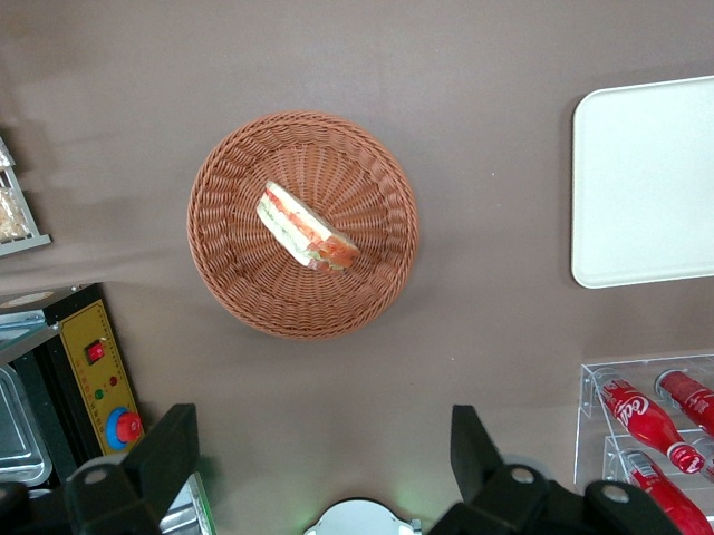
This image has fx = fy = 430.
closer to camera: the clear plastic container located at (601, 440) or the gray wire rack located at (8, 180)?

That would be the gray wire rack.

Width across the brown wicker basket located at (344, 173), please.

Looks like 28.9 cm.

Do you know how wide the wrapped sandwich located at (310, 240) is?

I'd put it at 5.2 cm.

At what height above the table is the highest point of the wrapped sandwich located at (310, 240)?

It reaches 13.3 cm.

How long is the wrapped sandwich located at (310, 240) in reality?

Estimated 14.1 cm.

